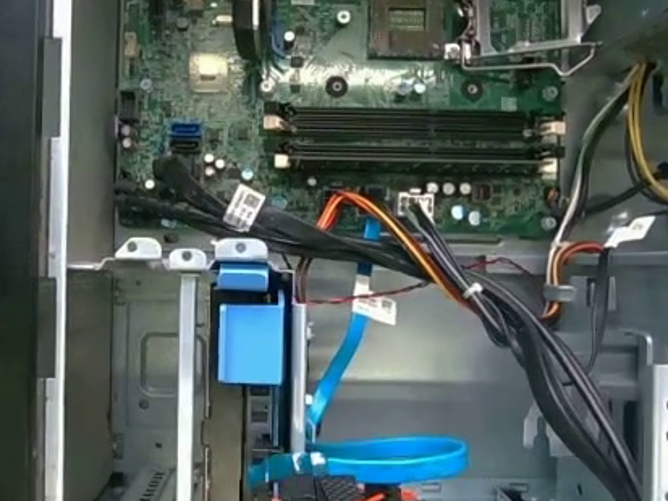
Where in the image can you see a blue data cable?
[384, 458]

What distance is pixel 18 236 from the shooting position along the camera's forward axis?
0.617ft

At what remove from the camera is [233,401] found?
0.215 m

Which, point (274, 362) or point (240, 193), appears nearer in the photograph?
point (274, 362)

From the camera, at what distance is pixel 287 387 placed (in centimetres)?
22.4

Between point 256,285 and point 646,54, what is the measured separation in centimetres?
25.6

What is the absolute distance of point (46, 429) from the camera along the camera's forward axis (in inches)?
7.65

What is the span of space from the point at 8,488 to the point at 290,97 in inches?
9.53

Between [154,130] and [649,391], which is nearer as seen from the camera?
[649,391]

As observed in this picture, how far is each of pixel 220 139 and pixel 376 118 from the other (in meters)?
0.085

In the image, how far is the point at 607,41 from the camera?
1.099ft

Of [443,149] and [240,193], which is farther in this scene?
[443,149]

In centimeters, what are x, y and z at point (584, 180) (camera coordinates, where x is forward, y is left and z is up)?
(36.5, -13.7, 3.9)

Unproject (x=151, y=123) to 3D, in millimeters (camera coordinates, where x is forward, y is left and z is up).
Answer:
(345, 100, 70)

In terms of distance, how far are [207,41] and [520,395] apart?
0.268m

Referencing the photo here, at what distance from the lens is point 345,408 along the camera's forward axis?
0.371 m

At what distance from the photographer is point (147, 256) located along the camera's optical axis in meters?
0.206

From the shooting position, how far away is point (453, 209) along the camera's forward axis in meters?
0.352
